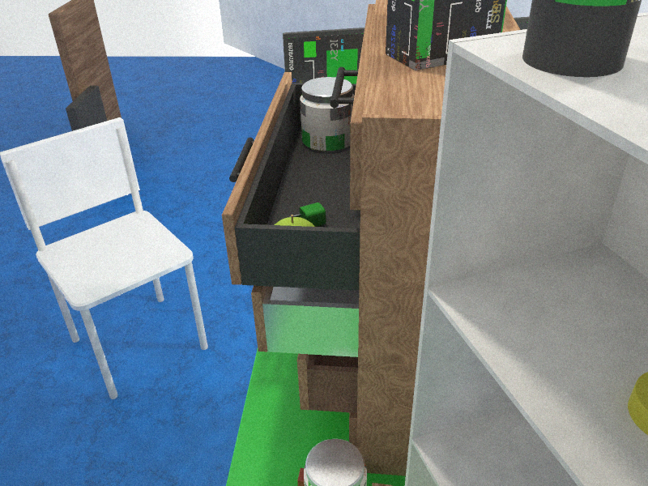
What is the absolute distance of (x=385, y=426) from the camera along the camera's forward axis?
81.1 cm

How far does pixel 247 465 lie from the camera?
2.928ft

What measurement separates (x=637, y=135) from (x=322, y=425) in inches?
30.02

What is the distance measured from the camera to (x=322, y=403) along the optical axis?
0.82 m

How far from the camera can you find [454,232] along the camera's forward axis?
0.51 meters

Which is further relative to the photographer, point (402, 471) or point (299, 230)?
point (402, 471)

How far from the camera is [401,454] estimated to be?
0.84 meters

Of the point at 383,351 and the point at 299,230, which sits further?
the point at 383,351

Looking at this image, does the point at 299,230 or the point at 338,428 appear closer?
the point at 299,230

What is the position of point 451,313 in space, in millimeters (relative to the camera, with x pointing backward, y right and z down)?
(-505, 109, 60)

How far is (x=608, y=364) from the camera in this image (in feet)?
1.49

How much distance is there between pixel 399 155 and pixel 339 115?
0.39 m

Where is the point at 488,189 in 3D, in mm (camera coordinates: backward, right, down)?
(-492, 137, -45)

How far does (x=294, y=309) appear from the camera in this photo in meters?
0.72

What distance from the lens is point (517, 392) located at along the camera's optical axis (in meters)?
0.43

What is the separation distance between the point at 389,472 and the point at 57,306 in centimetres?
213.7

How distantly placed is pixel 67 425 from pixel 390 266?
183.2cm
